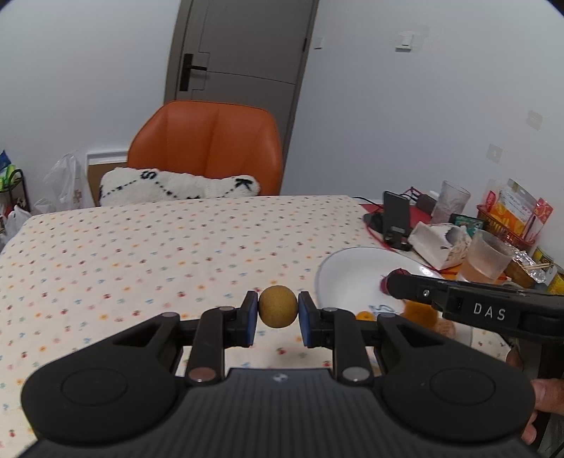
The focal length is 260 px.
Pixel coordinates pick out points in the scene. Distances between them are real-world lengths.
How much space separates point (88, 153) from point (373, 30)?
1.73 m

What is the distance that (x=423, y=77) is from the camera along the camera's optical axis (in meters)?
0.79

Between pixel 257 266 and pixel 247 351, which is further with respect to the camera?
pixel 257 266

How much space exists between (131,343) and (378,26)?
4.759ft

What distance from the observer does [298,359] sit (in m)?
0.23

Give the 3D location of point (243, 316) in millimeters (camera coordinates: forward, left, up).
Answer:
(107, 16, -35)

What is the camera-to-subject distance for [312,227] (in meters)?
0.45

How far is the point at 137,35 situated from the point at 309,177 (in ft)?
4.59

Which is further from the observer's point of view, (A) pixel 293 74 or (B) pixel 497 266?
(A) pixel 293 74

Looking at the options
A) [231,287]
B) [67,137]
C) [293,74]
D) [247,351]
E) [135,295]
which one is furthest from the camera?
[293,74]

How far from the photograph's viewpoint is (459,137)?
72.6 cm

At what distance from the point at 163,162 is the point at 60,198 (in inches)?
36.80

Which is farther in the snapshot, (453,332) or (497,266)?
(497,266)

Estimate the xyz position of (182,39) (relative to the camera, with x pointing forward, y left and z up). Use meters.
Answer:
(1.113, 0.557, 1.121)

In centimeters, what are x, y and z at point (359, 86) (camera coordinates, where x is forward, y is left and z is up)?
(112.4, -40.0, 74.8)

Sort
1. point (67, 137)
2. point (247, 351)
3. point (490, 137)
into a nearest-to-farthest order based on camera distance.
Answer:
point (247, 351)
point (490, 137)
point (67, 137)

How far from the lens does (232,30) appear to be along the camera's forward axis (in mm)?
1194

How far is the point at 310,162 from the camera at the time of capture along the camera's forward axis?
5.216 feet

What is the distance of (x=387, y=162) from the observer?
105.4cm

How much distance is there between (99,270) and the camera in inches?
10.45

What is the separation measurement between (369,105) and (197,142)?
0.84m

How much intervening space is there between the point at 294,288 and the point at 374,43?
1.28 meters

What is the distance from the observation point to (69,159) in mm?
1035
